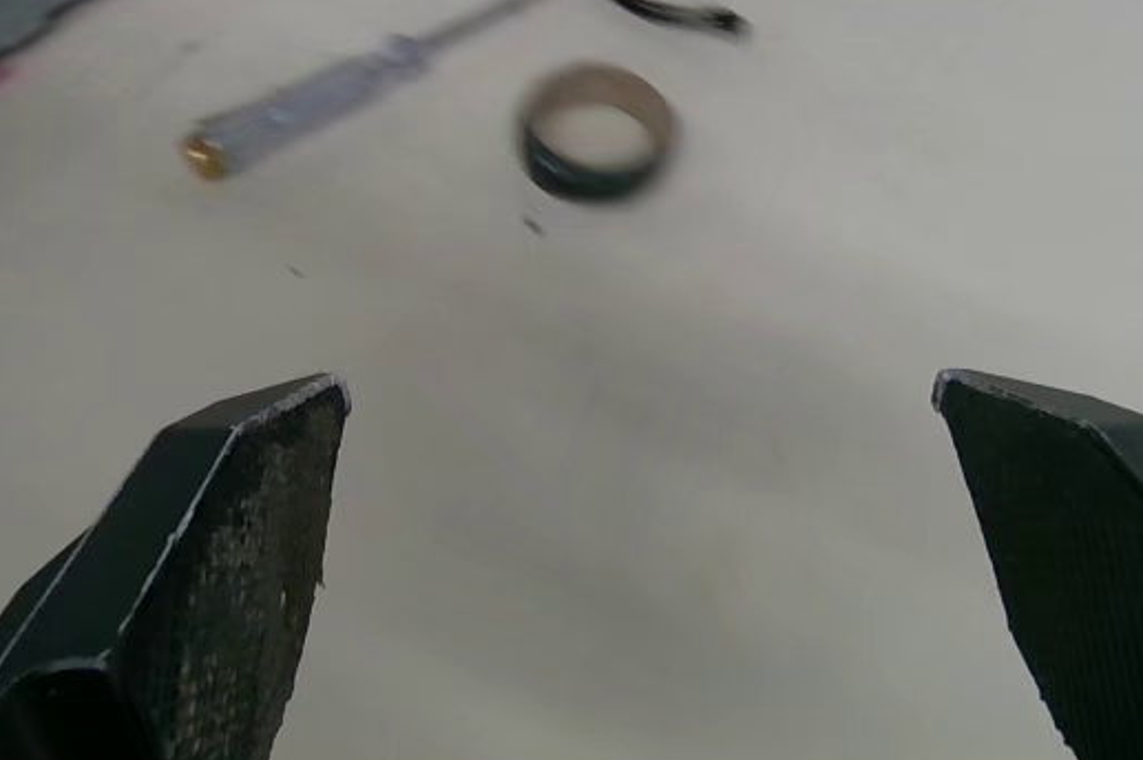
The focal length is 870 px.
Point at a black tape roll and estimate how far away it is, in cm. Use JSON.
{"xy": [582, 85], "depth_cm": 25.2}
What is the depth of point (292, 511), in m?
0.083
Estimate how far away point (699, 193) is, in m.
0.238
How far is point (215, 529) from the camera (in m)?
0.067
